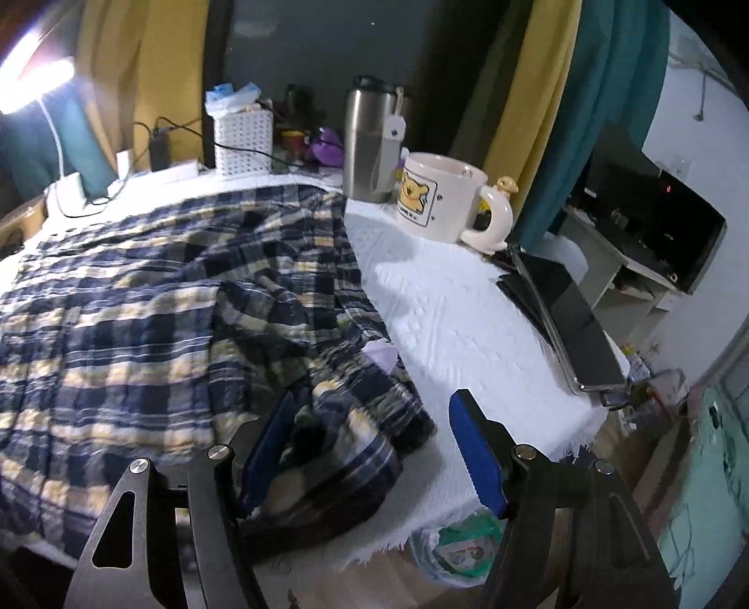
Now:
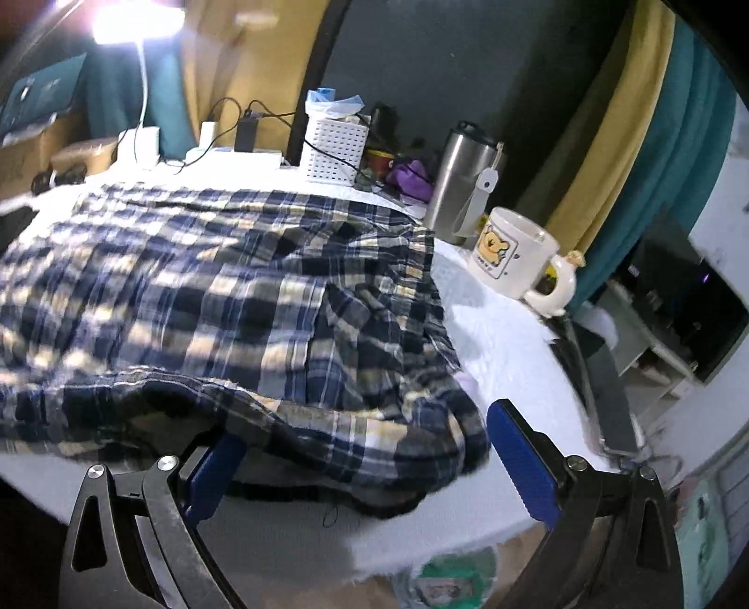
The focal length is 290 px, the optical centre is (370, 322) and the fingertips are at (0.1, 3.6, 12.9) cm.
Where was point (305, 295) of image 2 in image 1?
[199, 299]
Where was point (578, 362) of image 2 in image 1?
[533, 297]
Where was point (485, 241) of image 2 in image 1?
[404, 190]
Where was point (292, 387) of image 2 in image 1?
[196, 397]
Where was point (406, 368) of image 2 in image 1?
[318, 348]
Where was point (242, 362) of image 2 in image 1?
[153, 382]
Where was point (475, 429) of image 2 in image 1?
[395, 407]
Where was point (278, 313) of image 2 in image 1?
[178, 324]
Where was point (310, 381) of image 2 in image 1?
[211, 387]
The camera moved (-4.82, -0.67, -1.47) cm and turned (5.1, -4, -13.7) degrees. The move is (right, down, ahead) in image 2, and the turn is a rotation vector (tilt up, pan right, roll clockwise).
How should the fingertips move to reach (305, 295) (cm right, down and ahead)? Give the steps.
Same point in image 1: (199, 299)
Lens distortion: too large to triangulate
Depth ≈ 17.7 cm
Right of the camera = (x − centre x) × depth ÷ focal length = (305 − 370) × 17.7 ÷ 290 = -4.0 cm
Down from the camera = (y − centre y) × depth ÷ focal length = (295 − 322) × 17.7 ÷ 290 = -1.6 cm
From the fingertips = (right, down, depth) − fingertips = (-4.0, -1.6, 17.7) − (0.1, 3.6, 12.9) = (-4.1, -5.2, 4.8) cm
Between the fingers? no
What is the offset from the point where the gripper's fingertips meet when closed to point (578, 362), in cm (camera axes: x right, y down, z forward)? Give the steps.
Same point in image 1: (533, 297)
Lens distortion: too large to triangulate
Depth ≈ 23.9 cm
Right of the camera ≈ 21.3 cm
Down from the camera ≈ 4.2 cm
From the fingertips = (right, down, depth) − fingertips = (21.3, 4.2, 23.9) − (0.1, 3.6, 12.9) = (21.2, 0.6, 11.0) cm
Between the fingers? no
